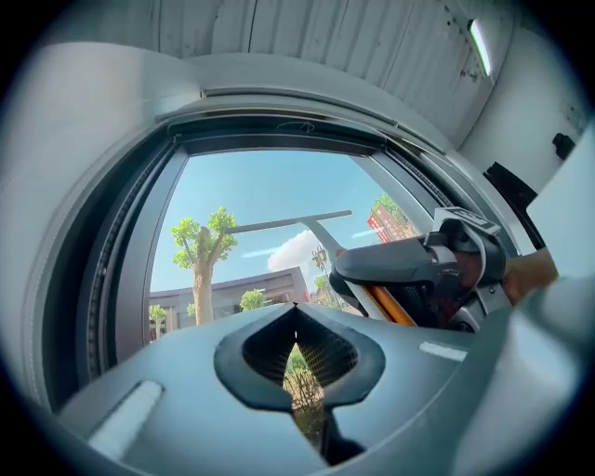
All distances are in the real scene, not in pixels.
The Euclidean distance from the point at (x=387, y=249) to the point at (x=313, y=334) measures 80 millimeters.
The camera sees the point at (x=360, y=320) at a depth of 72 millimeters.
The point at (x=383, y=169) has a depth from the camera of 498 millimeters.
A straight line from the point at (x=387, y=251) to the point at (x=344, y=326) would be 62 millimeters long.
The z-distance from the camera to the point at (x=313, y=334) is 80 millimeters.
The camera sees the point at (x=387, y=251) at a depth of 94 millimeters.
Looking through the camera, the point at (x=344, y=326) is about 68 millimeters away.
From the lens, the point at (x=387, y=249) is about 95 millimeters away.
